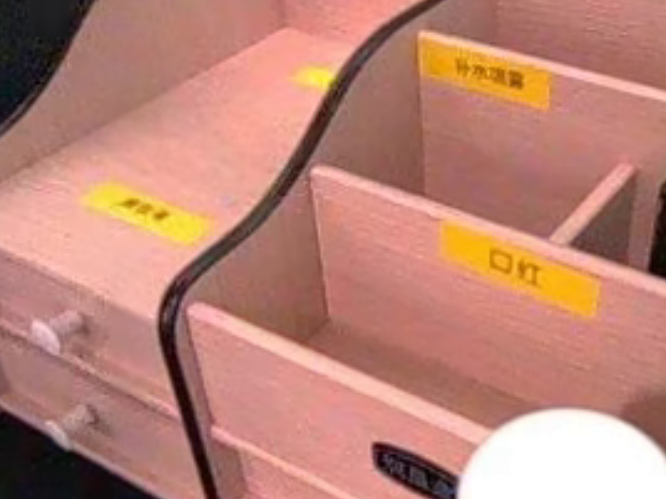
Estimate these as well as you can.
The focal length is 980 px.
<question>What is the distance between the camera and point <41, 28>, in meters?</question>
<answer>roughly 0.678 m</answer>
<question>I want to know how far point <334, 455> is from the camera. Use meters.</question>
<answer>roughly 0.269 m</answer>
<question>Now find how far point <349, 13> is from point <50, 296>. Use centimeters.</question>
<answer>roughly 17.2 cm</answer>
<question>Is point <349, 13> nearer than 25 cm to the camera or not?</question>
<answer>no</answer>
